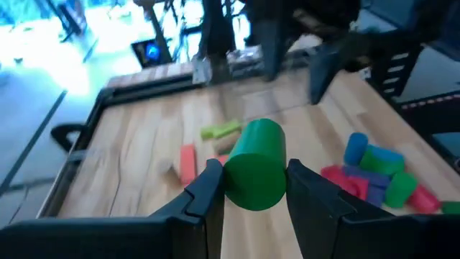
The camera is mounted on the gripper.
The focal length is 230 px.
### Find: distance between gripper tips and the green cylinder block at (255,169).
1.0 centimeters

